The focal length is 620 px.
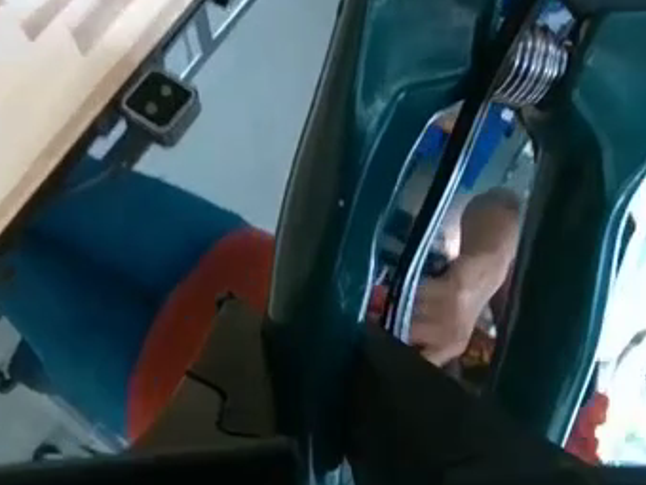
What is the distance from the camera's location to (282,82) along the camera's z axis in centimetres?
320.7

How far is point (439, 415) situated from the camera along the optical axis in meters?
0.069

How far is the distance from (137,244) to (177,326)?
15.1 centimetres

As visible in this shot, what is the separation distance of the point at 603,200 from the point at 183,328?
67.0 centimetres

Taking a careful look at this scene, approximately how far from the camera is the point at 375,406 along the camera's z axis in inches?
3.14

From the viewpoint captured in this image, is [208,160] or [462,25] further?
[208,160]

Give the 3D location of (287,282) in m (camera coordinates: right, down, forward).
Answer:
(-0.005, 0.006, 0.088)

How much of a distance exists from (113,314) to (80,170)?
354 millimetres

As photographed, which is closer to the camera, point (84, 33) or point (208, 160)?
point (84, 33)

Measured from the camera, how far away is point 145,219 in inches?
33.18

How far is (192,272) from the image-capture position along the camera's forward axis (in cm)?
76.6

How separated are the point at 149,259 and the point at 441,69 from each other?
0.746 meters

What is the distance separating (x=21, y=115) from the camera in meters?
0.371

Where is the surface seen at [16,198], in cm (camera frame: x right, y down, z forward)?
(-21.1, -3.0, 40.8)

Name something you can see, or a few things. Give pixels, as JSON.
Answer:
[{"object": "pruning shears", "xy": [428, 213]}]

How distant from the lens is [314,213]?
0.086m

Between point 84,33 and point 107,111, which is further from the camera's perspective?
point 107,111

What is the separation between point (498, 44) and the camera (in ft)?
0.304
